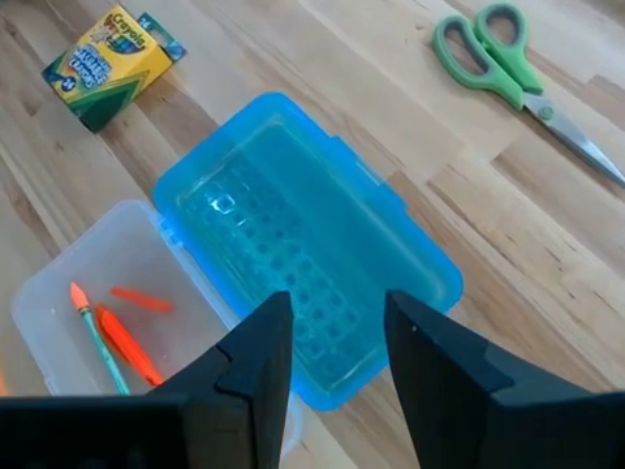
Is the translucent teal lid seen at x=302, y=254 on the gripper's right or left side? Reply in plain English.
Easy: left.

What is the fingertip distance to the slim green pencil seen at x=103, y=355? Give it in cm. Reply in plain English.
approx 29.3 centimetres

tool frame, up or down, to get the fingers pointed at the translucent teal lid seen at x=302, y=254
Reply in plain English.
Move down.

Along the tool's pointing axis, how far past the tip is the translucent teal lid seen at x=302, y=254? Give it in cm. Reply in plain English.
20.9 centimetres ahead.

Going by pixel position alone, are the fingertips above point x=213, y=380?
Yes.

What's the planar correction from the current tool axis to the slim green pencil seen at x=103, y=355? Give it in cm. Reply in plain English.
Move the gripper 17.1 centimetres left and 15.1 centimetres down.

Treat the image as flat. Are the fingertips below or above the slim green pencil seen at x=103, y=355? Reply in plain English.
The fingertips appear above the slim green pencil seen at x=103, y=355 in the image.

